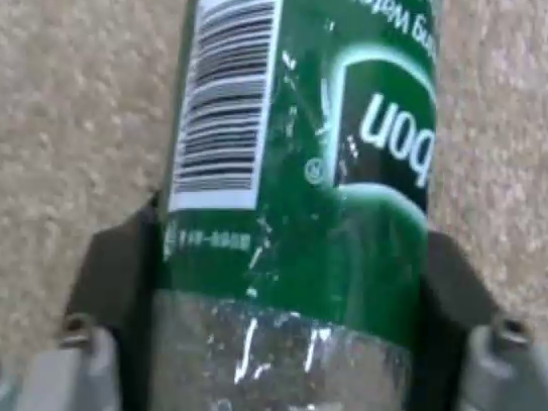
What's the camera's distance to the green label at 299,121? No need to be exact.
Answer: 10 centimeters
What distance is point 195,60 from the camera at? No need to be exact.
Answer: 11 centimeters
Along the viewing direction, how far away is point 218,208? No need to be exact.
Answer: 10 centimeters
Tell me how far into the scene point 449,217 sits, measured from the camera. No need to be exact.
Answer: 15 centimeters
